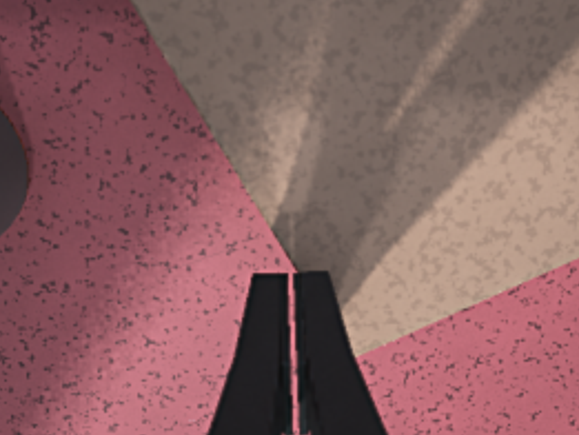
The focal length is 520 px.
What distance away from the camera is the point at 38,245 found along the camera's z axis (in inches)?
5.95

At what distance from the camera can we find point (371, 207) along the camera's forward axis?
114 mm

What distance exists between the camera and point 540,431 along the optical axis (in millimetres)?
192

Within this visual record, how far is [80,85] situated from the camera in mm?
130

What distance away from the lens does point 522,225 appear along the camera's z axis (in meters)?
0.117

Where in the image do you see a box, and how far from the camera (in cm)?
(453,34), 9.7 cm

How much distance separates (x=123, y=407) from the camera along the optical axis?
0.180 meters
